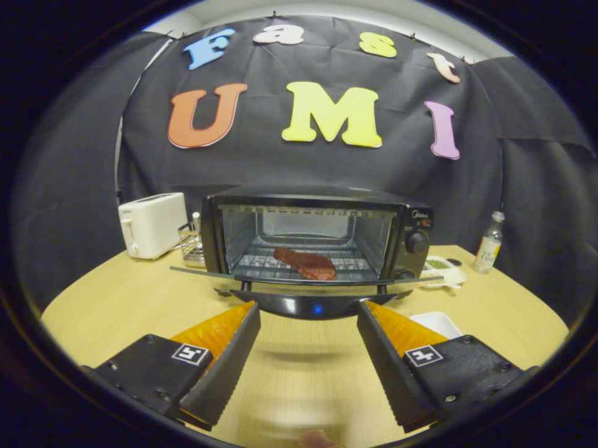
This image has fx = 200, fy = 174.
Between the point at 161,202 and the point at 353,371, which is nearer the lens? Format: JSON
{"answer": "point at 353,371"}

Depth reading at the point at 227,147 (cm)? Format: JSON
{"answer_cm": 60.7}

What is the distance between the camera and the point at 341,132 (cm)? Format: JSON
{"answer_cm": 61.0}

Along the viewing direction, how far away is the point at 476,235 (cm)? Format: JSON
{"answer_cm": 67.7}

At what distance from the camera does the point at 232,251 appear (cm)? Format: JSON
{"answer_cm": 31.0}

